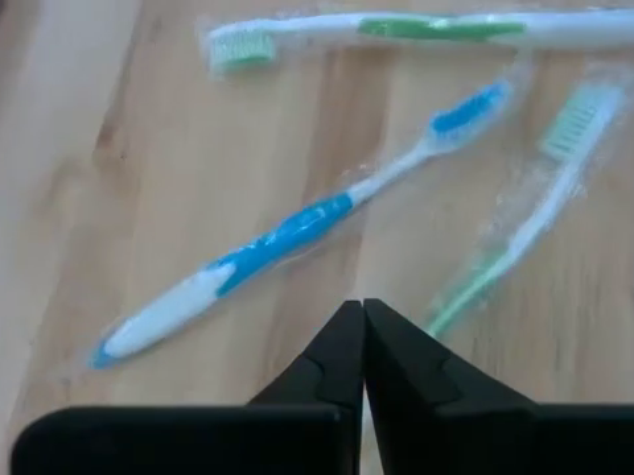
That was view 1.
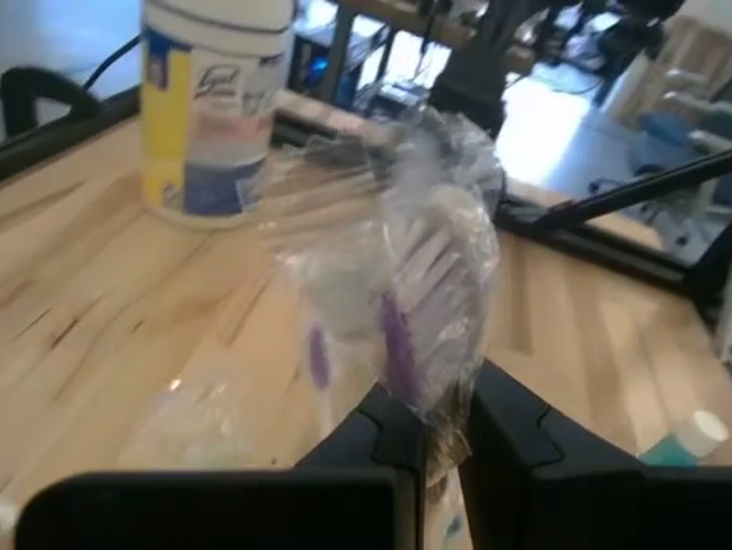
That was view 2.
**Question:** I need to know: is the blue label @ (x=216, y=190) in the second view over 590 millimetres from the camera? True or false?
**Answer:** False

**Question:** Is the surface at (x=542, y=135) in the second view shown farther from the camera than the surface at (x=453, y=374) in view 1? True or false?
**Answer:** True

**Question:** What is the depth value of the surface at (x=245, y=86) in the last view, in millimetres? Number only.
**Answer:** 385

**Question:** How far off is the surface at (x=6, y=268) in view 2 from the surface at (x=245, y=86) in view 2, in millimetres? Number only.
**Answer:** 218

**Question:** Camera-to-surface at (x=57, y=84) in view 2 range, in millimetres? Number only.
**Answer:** 515

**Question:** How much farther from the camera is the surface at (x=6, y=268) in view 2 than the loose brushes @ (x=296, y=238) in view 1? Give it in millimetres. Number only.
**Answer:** 208

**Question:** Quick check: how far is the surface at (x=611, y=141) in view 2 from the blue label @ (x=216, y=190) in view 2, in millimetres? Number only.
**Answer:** 4183

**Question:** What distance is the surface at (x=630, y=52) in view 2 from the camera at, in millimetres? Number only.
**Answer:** 1633

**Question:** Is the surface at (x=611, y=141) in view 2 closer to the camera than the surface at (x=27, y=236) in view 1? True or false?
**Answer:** False

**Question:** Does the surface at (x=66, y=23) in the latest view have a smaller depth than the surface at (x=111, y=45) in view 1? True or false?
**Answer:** False

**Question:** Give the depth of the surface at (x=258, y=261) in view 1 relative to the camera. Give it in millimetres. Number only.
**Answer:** 161

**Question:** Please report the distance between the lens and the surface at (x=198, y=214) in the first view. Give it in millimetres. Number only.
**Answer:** 179

